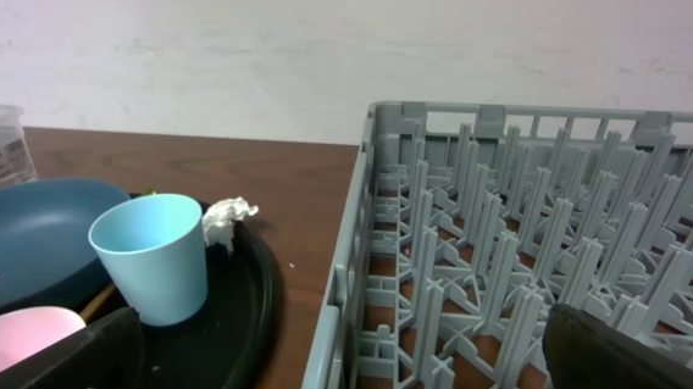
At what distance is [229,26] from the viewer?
567 mm

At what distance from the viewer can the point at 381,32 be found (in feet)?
1.78

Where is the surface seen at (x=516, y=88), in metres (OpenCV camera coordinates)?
(0.237, -0.148, 0.552)

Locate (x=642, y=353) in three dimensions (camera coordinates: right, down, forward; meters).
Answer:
(0.051, 0.028, 0.069)

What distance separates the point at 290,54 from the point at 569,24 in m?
0.37

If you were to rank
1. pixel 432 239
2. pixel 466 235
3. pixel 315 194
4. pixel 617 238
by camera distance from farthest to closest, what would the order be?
pixel 315 194, pixel 466 235, pixel 617 238, pixel 432 239

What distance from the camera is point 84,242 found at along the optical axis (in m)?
0.39

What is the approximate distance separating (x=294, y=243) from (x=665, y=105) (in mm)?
529

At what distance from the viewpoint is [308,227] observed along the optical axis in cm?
43.4

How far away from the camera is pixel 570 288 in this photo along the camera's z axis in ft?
0.98

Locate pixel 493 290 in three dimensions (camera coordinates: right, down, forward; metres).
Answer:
(0.107, 0.070, 0.287)

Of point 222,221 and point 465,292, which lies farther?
point 222,221

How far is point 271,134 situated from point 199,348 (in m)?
0.41

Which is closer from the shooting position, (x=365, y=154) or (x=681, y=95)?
(x=365, y=154)

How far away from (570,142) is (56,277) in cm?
53.7

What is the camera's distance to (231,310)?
32.3cm

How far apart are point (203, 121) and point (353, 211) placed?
464 millimetres

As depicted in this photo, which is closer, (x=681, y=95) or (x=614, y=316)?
(x=614, y=316)

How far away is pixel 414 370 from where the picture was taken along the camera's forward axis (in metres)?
0.26

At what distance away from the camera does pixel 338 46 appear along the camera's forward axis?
1.837 ft

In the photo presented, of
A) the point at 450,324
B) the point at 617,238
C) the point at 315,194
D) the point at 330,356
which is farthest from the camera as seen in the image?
the point at 315,194

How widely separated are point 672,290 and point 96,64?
2.514ft

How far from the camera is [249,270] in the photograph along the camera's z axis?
1.184 feet
